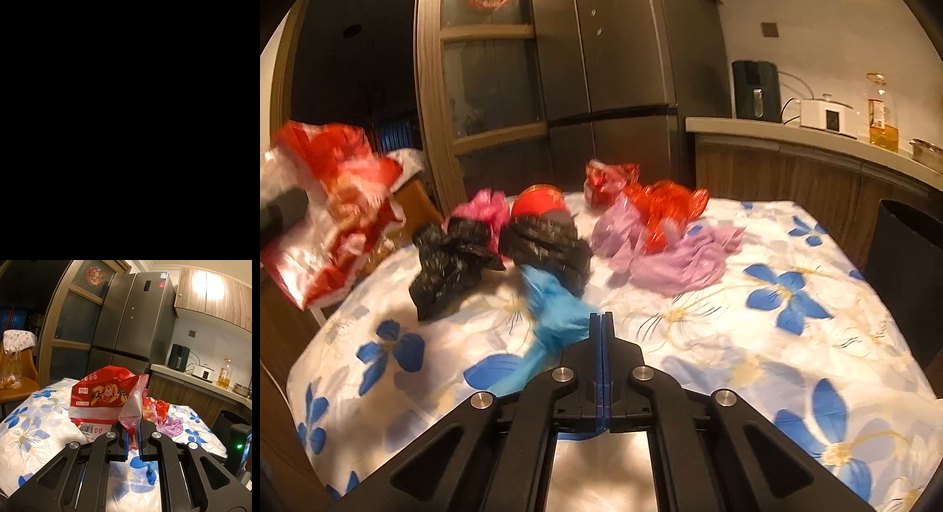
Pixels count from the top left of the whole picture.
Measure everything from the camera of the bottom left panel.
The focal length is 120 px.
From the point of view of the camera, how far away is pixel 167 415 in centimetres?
46.9

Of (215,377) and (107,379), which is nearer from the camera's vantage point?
(107,379)

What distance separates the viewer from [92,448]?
6.6cm

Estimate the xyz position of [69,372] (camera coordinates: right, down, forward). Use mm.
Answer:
(-645, -145, 1233)

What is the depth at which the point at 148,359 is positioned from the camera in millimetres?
994

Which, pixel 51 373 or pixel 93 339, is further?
pixel 93 339

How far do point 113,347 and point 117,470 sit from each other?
1087 mm

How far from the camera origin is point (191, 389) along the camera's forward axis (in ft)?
3.05

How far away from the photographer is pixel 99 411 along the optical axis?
0.14m

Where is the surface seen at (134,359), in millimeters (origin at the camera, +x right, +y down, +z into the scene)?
(70, -236, 1030)

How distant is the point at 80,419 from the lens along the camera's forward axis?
15.3 centimetres

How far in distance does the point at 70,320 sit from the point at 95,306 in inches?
15.32

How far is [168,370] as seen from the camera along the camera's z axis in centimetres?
100.0

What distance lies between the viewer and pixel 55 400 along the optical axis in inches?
13.76

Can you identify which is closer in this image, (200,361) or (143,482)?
(143,482)

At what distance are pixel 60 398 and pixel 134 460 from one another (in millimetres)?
312

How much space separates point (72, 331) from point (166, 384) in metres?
1.10

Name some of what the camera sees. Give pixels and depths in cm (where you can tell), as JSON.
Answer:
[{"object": "big red plastic bag", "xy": [100, 396], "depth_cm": 14.7}, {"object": "brown chair", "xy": [15, 394]}, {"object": "black air fryer", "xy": [179, 357], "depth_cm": 119.9}, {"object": "tall grey fridge", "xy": [135, 318], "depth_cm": 95.9}, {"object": "counter", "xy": [232, 394], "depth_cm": 71.0}]
